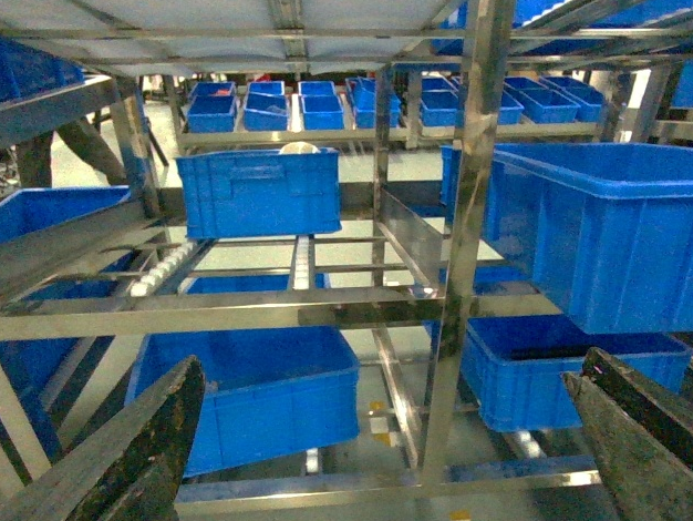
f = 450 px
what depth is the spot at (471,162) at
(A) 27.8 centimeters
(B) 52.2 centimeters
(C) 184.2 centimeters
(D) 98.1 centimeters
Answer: B
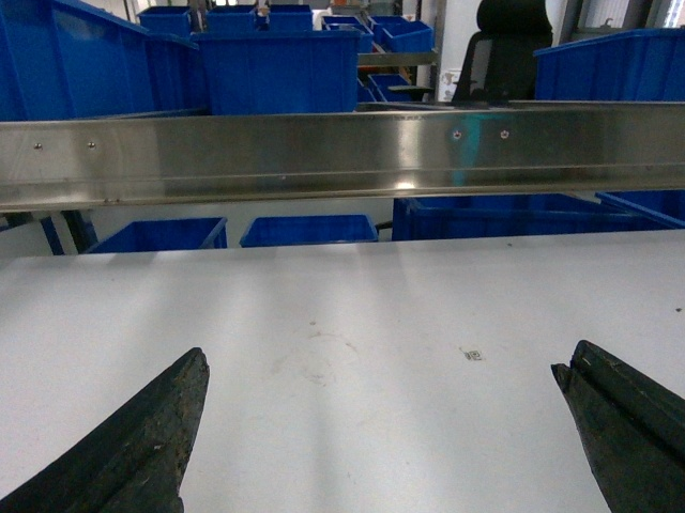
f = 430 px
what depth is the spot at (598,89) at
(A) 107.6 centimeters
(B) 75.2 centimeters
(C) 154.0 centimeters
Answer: A
